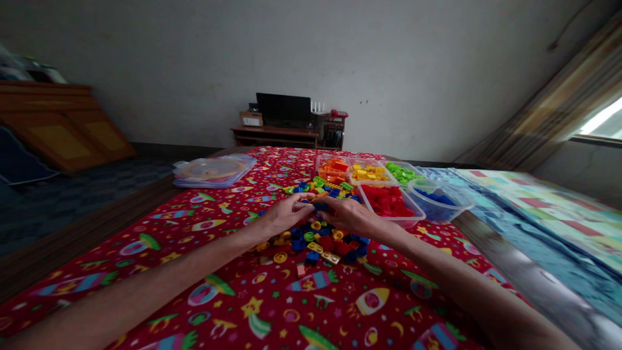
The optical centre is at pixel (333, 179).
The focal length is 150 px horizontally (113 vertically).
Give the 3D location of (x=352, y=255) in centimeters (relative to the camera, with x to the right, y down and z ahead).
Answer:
(3.4, 18.1, 27.4)

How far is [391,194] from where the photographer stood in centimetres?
39.3

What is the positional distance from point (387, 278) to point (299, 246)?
16.2cm

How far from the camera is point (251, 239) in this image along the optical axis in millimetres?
211

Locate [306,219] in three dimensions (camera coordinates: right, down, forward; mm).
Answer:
(-55, 105, 303)

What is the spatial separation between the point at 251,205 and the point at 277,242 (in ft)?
0.520

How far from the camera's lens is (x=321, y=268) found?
0.840 ft

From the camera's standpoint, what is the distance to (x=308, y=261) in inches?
10.00

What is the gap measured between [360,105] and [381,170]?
5.018 feet

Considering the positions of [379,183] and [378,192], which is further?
[379,183]

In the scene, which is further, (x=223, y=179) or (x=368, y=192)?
(x=223, y=179)

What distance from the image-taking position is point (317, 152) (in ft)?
2.619

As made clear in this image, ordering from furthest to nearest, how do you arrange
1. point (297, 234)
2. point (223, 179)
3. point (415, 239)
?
point (223, 179) → point (297, 234) → point (415, 239)

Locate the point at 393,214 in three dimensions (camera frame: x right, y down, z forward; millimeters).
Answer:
(134, 104, 348)

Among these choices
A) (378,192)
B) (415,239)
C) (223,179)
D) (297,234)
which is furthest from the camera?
(223,179)

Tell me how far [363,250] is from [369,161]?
55.0 cm

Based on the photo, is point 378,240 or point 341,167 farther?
point 341,167

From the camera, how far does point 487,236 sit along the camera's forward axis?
1.211ft

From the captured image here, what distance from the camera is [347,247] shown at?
0.931ft

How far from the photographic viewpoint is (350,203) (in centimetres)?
25.1

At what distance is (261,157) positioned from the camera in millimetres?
652

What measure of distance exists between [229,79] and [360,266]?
2158 millimetres

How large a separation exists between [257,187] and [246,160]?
0.583ft
